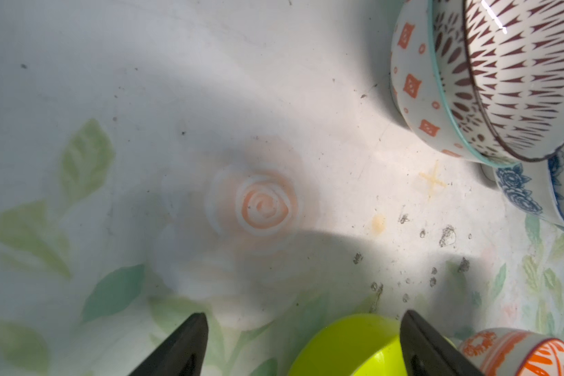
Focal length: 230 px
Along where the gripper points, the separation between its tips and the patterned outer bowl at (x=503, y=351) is 24mm.
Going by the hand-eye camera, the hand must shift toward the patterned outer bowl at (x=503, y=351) down.
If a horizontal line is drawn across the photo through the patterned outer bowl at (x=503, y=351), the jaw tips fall above it.
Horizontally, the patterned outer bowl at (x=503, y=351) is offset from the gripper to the right.
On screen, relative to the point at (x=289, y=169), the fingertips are lower.
